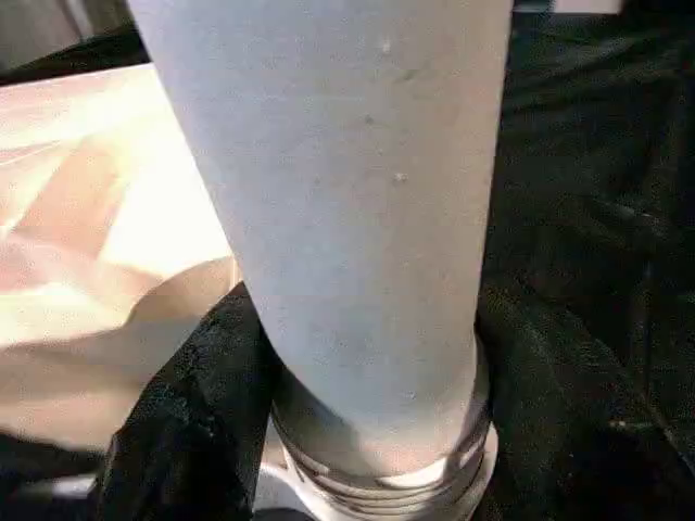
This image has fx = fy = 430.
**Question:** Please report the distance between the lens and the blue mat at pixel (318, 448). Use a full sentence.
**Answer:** I don't see the blue mat anywhere in the frame.

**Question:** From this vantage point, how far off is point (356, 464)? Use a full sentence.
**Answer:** From the lens, point (356, 464) is about 3 in away.

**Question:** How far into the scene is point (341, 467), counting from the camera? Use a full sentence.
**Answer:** Along the camera's viewing axis, point (341, 467) is 3 in out.

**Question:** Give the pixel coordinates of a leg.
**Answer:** (336, 206)

